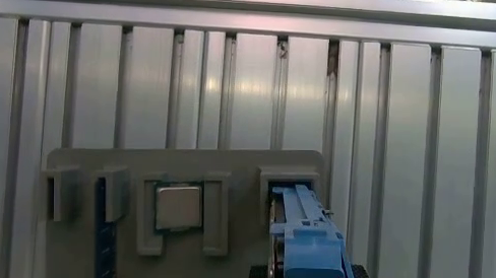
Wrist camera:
**Question:** Let's figure out how wide the small square processor chip is.
**Answer:** 3.2 centimetres.

**Question:** Estimate depth: the grey holder.
**Answer:** 29.6 centimetres.

**Question:** Camera distance of the small square processor chip?
**Answer:** 28.8 centimetres.

**Question:** Could you tell me how far apart the grey holder seen at x=86, y=165 and the small square processor chip seen at x=177, y=206 really are?
**Answer:** 7.5 centimetres.

